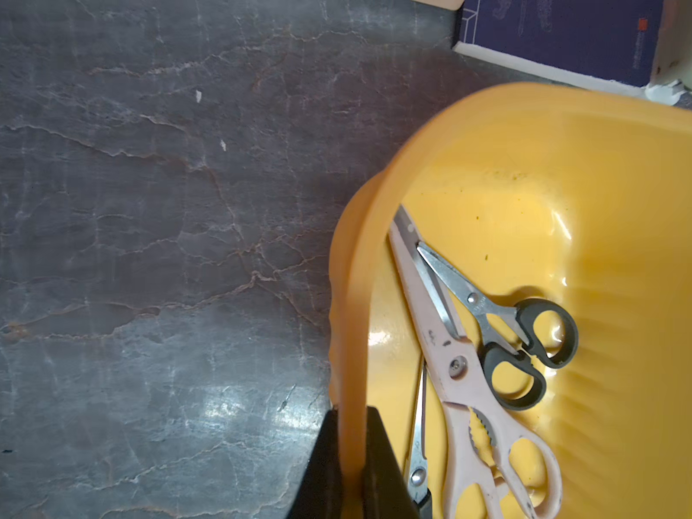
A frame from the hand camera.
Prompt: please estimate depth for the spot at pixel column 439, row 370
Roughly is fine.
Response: 0.15 meters

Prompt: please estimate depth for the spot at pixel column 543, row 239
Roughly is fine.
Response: 0.17 meters

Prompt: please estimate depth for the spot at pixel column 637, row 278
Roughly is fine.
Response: 0.15 meters

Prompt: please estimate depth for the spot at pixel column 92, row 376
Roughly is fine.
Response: 0.16 meters

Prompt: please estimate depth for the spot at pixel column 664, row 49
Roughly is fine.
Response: 0.18 meters

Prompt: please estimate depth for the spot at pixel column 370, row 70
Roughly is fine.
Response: 0.18 meters

